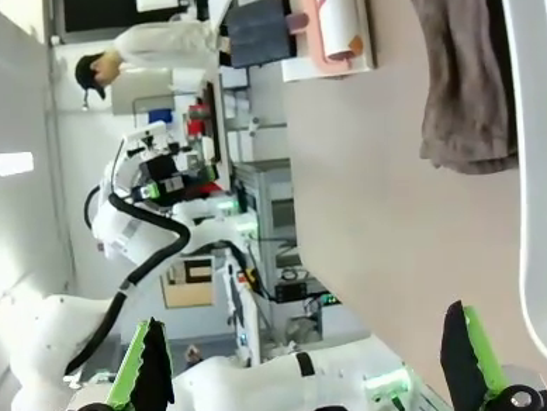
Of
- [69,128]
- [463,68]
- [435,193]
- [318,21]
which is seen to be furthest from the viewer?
[69,128]

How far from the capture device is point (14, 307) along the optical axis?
12.168 ft

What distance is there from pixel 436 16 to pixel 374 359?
2.157 ft

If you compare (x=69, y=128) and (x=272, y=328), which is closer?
(x=272, y=328)

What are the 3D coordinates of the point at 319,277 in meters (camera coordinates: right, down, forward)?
(0.086, 0.131, 0.925)

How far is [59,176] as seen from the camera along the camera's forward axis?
5.483m

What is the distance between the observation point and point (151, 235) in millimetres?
839

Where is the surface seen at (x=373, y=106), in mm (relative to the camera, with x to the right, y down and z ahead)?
(121, -117, 601)

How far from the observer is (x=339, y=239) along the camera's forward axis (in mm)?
791

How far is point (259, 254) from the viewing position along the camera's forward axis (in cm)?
229.2

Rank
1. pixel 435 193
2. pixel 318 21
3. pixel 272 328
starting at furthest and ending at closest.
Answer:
pixel 272 328, pixel 318 21, pixel 435 193

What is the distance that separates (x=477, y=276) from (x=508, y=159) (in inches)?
4.35

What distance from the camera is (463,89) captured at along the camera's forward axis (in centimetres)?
38.4

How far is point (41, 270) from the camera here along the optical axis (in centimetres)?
451.6

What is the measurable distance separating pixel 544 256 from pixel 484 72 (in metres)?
0.141

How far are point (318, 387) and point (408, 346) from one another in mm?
337

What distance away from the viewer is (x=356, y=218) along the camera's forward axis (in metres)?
0.709

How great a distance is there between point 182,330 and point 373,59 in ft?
16.450

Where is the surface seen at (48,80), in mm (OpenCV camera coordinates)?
(-2581, -1435, 5405)

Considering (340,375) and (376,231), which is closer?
(376,231)

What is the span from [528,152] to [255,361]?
2.275 m

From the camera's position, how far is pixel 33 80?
16.007 feet

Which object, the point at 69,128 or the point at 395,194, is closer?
the point at 395,194
